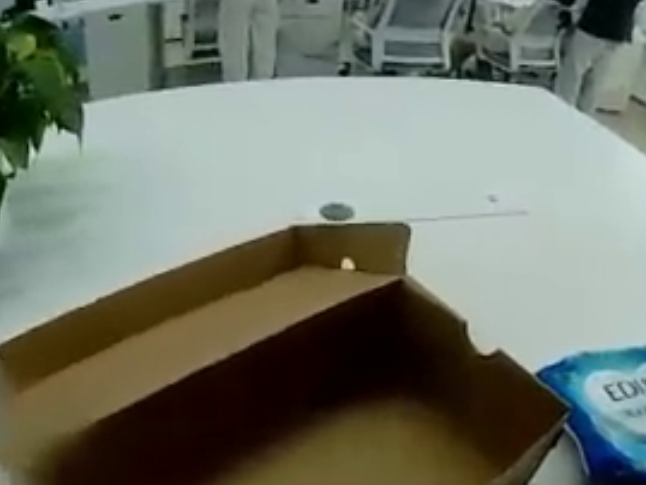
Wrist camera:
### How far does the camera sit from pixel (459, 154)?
76.1cm

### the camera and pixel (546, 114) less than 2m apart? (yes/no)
yes

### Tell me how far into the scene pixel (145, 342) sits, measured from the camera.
37.2cm

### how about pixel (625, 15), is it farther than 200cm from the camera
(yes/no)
yes

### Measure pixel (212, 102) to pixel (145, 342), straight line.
66.7cm

